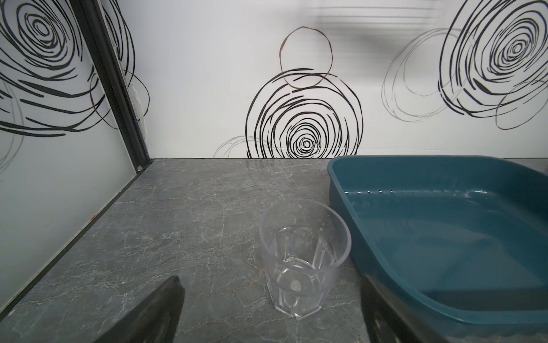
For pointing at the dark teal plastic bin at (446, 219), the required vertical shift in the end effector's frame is down.
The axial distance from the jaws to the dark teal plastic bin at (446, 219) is 180 mm.
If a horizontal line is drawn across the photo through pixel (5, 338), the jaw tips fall above it.
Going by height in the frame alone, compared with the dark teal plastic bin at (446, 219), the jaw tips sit lower.
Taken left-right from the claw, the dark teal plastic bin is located 285 mm right.
